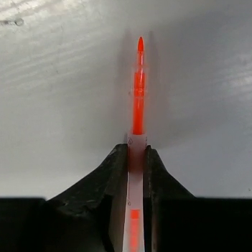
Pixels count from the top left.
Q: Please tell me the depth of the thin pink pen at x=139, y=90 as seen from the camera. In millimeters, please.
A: 137
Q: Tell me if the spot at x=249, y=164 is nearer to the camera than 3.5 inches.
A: No.
